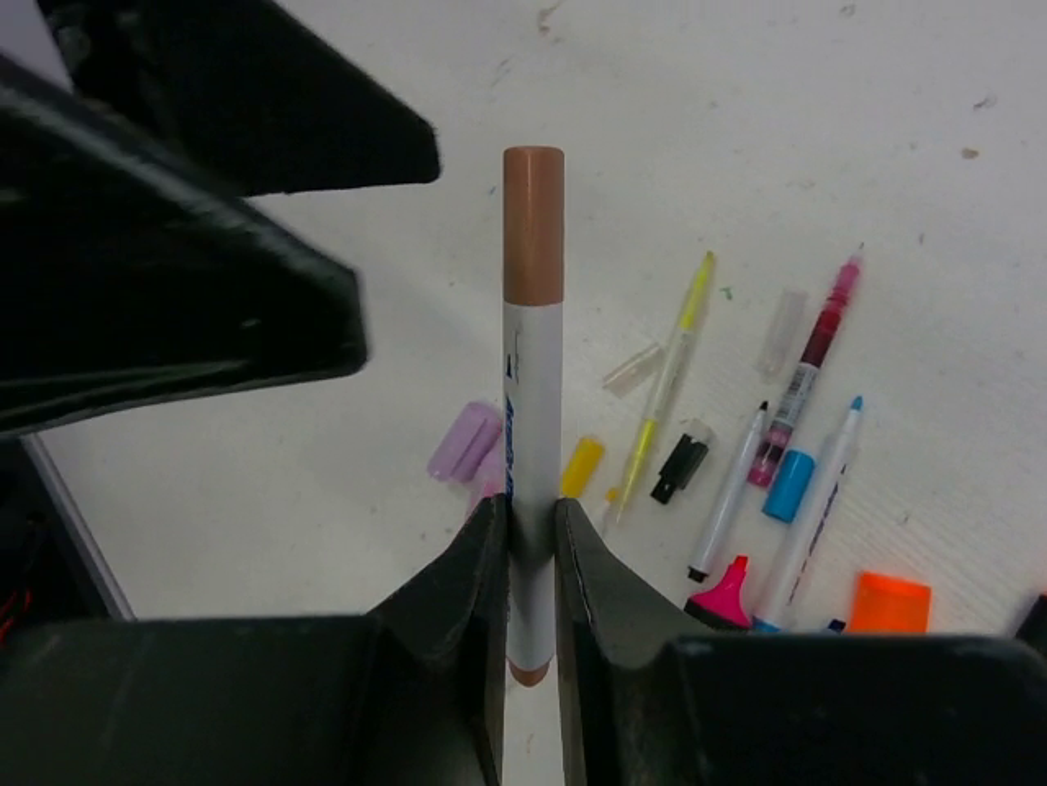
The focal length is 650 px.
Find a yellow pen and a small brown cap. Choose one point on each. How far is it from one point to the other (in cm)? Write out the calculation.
Yellow pen: pixel (678, 351), depth: about 31.6 cm
Small brown cap: pixel (532, 252), depth: about 12.2 cm
Gap in the image plane: about 7.0 cm
Depth gap = 31.6 - 12.2 = 19.4 cm
Distance = sqrt(gap in the image plane^2 + depth gap^2) = sqrt(7.0^2 + 19.4^2) = 20.6 cm
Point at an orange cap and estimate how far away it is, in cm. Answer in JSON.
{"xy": [889, 605], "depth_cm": 25.4}
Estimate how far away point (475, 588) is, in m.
0.090
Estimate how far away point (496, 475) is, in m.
0.325
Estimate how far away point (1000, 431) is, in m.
0.262
